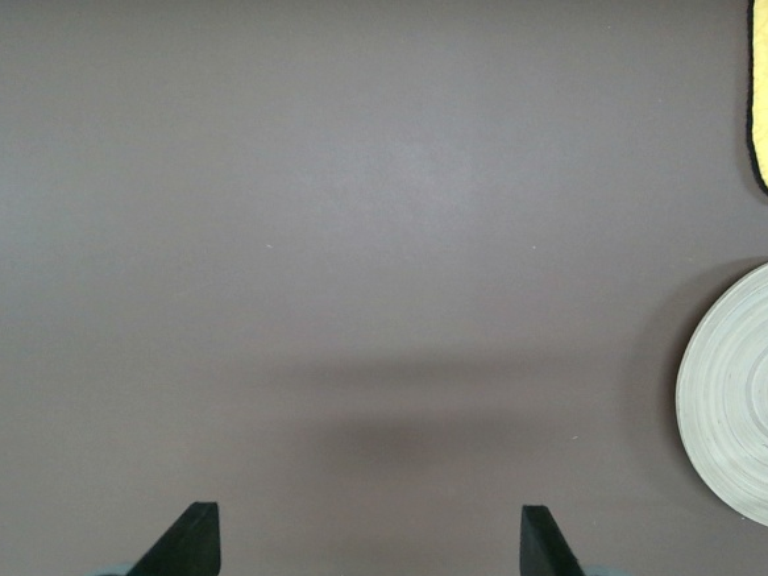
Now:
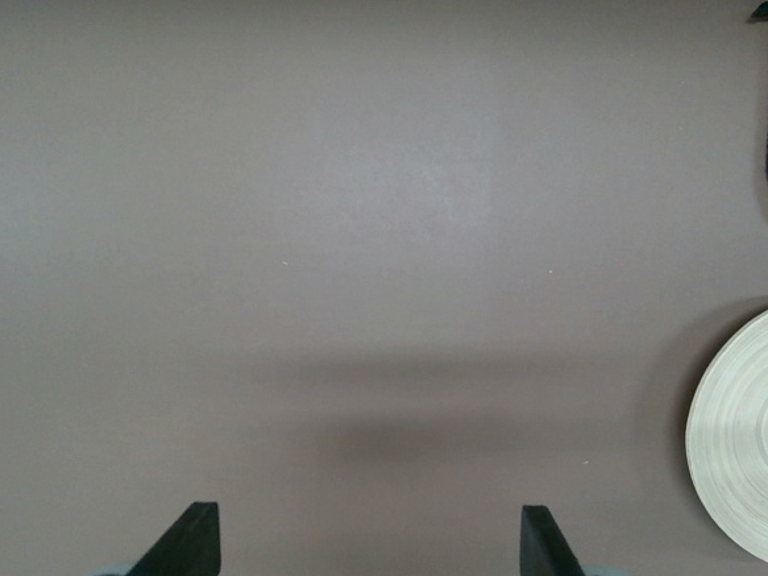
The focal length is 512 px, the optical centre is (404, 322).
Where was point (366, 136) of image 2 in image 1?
[349, 118]
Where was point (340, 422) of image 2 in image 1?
[333, 404]
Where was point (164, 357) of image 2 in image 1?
[156, 346]
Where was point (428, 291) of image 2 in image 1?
[416, 271]
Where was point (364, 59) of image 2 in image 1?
[343, 42]
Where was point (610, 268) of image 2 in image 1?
[595, 240]
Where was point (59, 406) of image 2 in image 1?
[55, 399]
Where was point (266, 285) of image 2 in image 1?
[255, 270]
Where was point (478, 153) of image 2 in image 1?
[460, 131]
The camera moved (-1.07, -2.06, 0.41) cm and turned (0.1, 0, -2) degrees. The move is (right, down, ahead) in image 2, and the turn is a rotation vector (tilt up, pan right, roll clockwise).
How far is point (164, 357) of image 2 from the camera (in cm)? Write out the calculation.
In image 1: (156, 346)
Lens distortion: small
Corrected for the turn = (156, 346) rotated by (-0.1, 0, 2) degrees = (155, 338)
Parallax in y = 338 - 357 = -19 px
Pixels from centre = 338 - 322 = 16 px
Depth = (focal length * move down - pixels from centre * move ahead) / parallax = (512 * (-2.06) - 16 * 0.41) / (-19) = (-1054.72 - 6.56) / (-19) = -1061.28 / (-19) = 55.9 cm
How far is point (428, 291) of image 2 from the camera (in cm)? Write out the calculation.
In image 1: (416, 271)
Lens distortion: small
Corrected for the turn = (416, 271) rotated by (-0.1, 0, 2) degrees = (418, 272)
Parallax in y = 272 - 291 = -19 px
Pixels from centre = 272 - 322 = -50 px
Depth = (focal length * move down - pixels from centre * move ahead) / parallax = (512 * (-2.06) - (-50) * 0.41) / (-19) = (-1054.72 - (-20.5)) / (-19) = -1034.22 / (-19) = 54.4 cm
